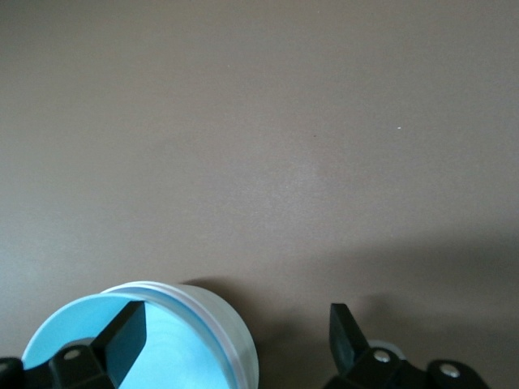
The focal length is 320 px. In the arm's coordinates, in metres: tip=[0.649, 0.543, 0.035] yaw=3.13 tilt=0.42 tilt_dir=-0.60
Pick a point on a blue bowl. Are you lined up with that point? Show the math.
Blue bowl: at (180, 348)
Where the gripper would land: (266, 295)
Error right in the picture ≈ -0.055 m
Error up in the picture ≈ -0.035 m
Picture right, in the arm's axes = (cos(yaw), sin(yaw)) = (cos(3.13), sin(3.13)) = (-1.000, 0.012)
Picture up, in the arm's axes = (-sin(yaw), cos(yaw)) = (-0.012, -1.000)
Move = error right × picture right + error up × picture up = -0.055 × (-1.000, 0.012) + (-0.035) × (-0.012, -1.000) = (0.055, 0.034) m
New position = tip + move = (0.649, 0.543) + (0.055, 0.034) = (0.704, 0.577) m
Length of the move = √(0.055² + 0.034²) = 0.065 m
Lined up (within 0.02 m)? 0.065 ≥ 0.02, so no
